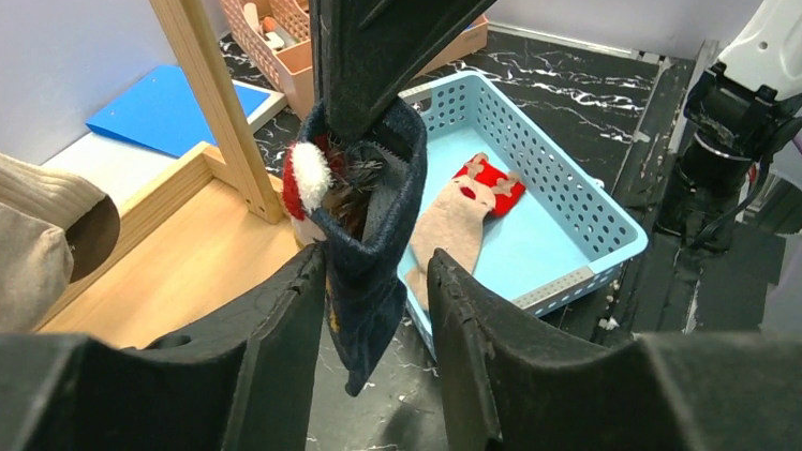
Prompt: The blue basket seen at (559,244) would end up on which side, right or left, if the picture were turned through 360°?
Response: right

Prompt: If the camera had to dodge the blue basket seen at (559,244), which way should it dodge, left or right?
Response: left

